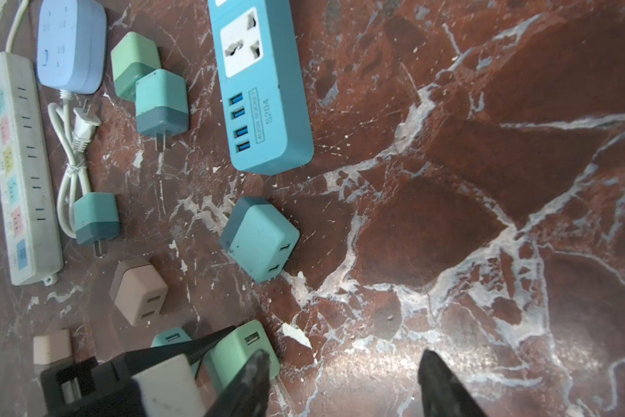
Which is horizontally closer to the image's left edge, the plug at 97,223 or the cube at 260,238? the plug
If a divider is placed between the cube at 260,238 and the plug, on which side of it in the image does the plug end up, right or left? left
